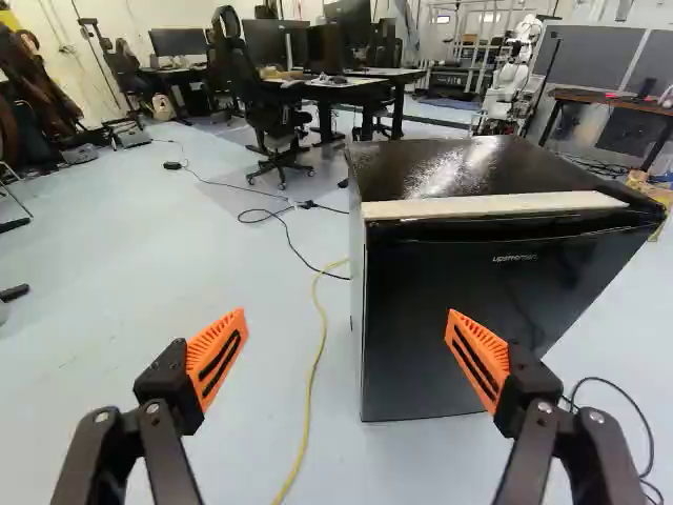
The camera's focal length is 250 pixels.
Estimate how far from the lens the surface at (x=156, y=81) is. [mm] 4233
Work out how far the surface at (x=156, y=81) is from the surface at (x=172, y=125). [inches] 33.1
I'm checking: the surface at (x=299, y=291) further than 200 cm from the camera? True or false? False.
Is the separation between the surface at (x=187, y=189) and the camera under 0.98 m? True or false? False.
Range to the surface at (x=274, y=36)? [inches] 77.1
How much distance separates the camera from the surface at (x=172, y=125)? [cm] 426.8
